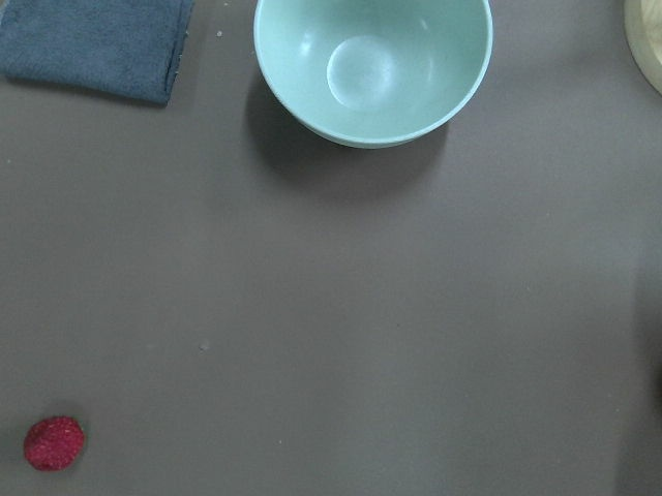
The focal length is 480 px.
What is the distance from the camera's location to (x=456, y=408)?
0.984 feet

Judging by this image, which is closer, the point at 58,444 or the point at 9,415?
the point at 58,444

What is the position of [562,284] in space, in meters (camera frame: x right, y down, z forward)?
(0.149, 0.025, 0.307)

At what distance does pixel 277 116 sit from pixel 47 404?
23.6 centimetres

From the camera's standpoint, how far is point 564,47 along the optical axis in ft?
1.057

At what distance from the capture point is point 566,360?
30.2 centimetres

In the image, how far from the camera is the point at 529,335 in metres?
0.304

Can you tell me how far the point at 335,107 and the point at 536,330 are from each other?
192 mm

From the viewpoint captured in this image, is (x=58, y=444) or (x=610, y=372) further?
(x=610, y=372)

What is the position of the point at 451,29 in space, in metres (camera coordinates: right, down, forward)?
(0.073, -0.132, 0.290)

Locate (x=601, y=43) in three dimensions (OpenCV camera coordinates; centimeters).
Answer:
(18.3, -13.8, 32.2)

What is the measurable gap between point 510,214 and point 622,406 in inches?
5.48

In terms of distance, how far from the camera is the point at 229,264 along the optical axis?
30.8 cm

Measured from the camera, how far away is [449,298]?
30.7 centimetres

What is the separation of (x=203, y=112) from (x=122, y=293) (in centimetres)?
13.0

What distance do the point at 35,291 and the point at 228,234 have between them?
0.129 meters

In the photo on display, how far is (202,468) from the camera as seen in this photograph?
0.969 feet

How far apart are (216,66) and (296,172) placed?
0.297ft

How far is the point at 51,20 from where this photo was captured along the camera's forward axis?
31.0cm

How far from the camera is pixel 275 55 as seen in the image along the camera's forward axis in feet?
0.922
